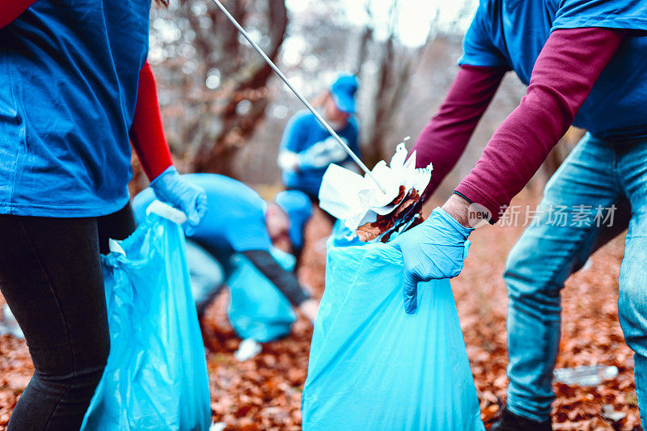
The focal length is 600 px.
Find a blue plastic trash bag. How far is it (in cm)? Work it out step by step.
Pixel: (386, 351)
Edges: (330, 239), (427, 430)
Size in pixels = √((427 - 330)² + (430 - 239)²) = 214 px
True size ≈ 40.7 cm
Depth = focal length × true size / size in pixels = 600 × 40.7 / 214 = 114.1 cm
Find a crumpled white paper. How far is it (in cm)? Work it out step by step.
Pixel: (366, 192)
Edges: (320, 207), (431, 166)
Size in pixels = √((431 - 320)² + (207 - 166)²) = 118 px
True size ≈ 24.7 cm
Depth = focal length × true size / size in pixels = 600 × 24.7 / 118 = 125.6 cm
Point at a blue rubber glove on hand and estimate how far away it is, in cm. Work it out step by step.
Pixel: (432, 252)
Edges: (404, 310), (453, 218)
Size in pixels = √((453 - 404)² + (310 - 218)²) = 104 px
True size ≈ 18.2 cm
Depth = focal length × true size / size in pixels = 600 × 18.2 / 104 = 105.0 cm
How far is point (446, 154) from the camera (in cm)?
139.0
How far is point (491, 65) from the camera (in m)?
1.348
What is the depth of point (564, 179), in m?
1.365
